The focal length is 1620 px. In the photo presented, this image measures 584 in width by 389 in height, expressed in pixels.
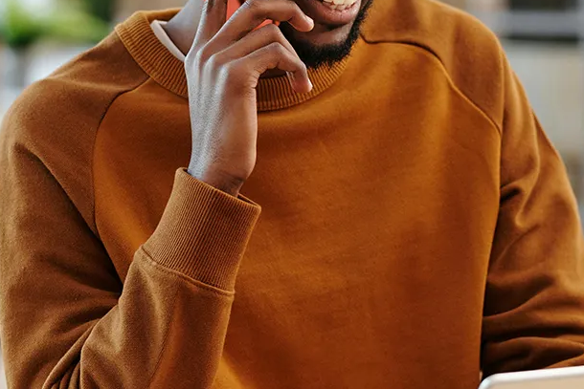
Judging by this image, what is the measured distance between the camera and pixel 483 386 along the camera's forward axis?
3.61ft

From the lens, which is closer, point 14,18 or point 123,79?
point 123,79

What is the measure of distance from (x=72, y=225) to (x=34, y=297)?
2.9 inches

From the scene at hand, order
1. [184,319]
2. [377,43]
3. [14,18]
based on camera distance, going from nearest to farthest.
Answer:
[184,319]
[377,43]
[14,18]

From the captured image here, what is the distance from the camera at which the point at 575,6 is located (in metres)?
4.36

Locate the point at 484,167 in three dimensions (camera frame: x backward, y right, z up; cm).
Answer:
(-154, 18, 3)

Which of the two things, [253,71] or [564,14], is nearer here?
[253,71]

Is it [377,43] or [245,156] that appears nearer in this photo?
[245,156]

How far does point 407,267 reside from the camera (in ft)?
4.99

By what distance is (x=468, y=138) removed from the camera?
5.09ft

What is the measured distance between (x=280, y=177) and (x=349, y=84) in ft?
0.41

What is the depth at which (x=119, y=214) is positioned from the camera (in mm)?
1440

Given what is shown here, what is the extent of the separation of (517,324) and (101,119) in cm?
43

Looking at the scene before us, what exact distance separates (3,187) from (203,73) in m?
0.24

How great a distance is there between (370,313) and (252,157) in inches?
9.7

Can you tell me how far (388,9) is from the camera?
1.62 meters

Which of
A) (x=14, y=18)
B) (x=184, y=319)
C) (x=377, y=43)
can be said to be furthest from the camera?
(x=14, y=18)

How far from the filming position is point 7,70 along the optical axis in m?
4.50

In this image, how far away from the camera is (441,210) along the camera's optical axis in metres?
1.53

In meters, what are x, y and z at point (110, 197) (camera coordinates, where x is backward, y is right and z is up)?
(-1.44, -0.16, 0.00)

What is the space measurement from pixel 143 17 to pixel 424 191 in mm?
314

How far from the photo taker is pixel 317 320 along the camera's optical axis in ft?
4.90

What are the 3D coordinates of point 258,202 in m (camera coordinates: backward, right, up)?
(-1.49, -0.03, -0.01)
